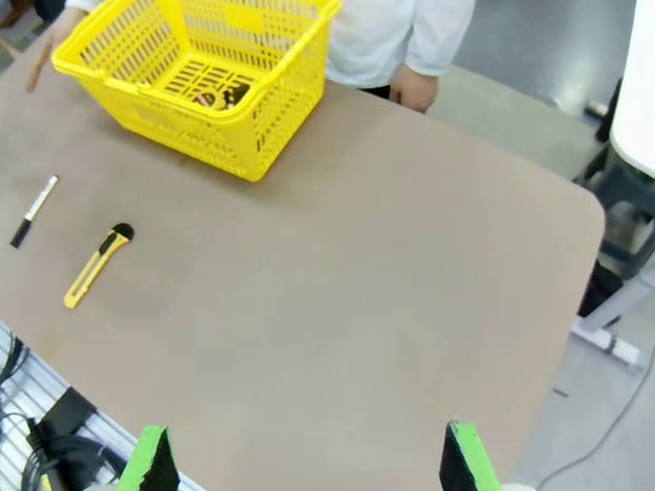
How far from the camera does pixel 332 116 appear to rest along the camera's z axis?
2.398 feet

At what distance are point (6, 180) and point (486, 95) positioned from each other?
176.5cm

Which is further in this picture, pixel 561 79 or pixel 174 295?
pixel 561 79

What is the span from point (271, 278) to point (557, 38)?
2.128 metres

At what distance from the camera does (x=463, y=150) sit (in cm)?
68.6

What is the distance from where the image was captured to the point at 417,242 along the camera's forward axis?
627 millimetres

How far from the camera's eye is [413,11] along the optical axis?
0.725 meters

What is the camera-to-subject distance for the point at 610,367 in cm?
140.8

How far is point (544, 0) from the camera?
7.173 feet

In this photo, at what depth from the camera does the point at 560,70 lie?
1.970 metres

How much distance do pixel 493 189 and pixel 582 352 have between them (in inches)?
42.34

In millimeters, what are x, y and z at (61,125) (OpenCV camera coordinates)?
(-474, -225, 788)

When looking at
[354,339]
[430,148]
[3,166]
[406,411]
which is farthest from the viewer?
[3,166]

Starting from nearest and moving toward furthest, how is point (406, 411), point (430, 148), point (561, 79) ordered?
point (406, 411)
point (430, 148)
point (561, 79)

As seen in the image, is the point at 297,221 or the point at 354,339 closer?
the point at 354,339

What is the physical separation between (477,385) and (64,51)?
707 millimetres

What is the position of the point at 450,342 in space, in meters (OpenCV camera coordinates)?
(0.146, 0.113, 0.567)

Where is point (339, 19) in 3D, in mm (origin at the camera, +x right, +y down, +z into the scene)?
(22, -363, 739)

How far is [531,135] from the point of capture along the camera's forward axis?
1823 millimetres

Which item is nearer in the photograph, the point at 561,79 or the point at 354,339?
the point at 354,339

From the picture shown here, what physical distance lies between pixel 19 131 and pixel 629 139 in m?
1.084

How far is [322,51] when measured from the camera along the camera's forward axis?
0.621 m

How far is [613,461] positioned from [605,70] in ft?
5.580
